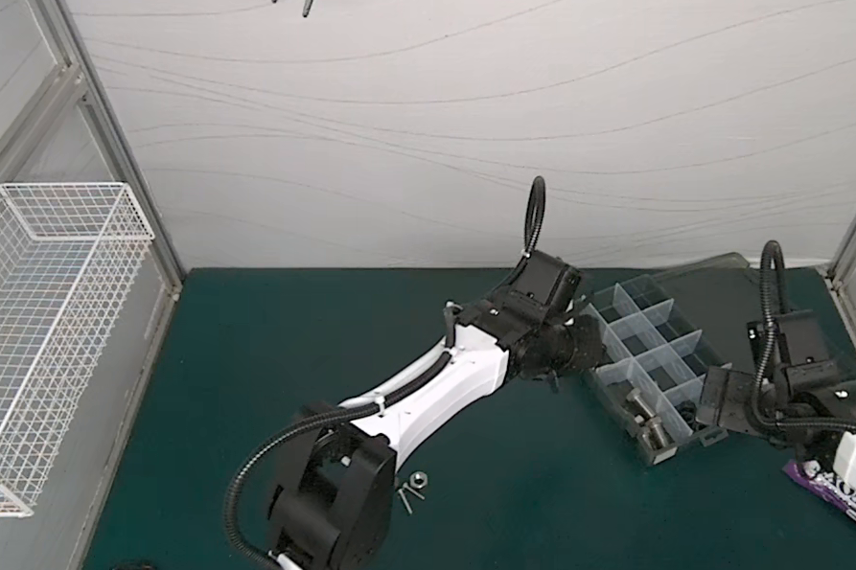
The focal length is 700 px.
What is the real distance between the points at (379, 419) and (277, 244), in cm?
75.0
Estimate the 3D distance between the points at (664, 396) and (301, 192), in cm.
66.2
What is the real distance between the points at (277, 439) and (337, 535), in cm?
9.7
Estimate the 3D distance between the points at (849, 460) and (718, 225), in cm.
72.0
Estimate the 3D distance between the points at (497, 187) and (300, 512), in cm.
71.8
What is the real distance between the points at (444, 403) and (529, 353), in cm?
11.8
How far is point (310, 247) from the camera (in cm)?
123.9
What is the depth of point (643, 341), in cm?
113.9
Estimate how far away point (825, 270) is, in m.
1.288
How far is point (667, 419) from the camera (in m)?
1.019
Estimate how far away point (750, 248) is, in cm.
127.1
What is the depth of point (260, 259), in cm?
126.3
